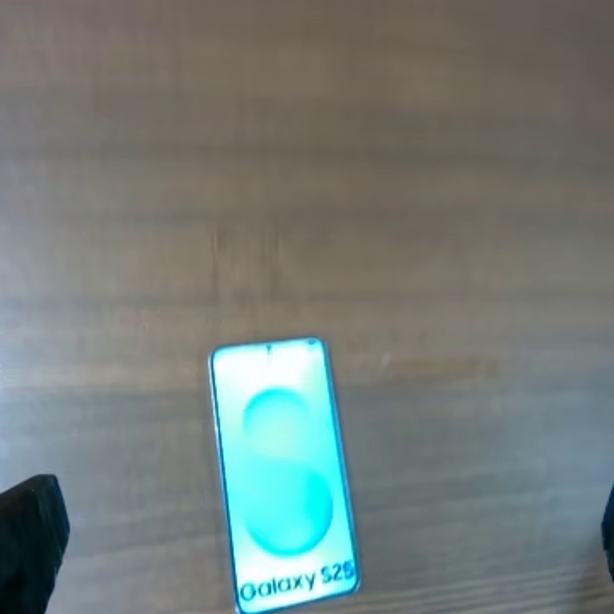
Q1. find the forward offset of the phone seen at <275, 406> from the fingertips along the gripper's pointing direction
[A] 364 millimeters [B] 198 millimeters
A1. [B] 198 millimeters

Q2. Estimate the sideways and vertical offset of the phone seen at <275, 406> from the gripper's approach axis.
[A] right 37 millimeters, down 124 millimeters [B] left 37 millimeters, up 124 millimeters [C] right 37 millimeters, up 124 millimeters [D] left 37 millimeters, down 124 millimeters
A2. [D] left 37 millimeters, down 124 millimeters

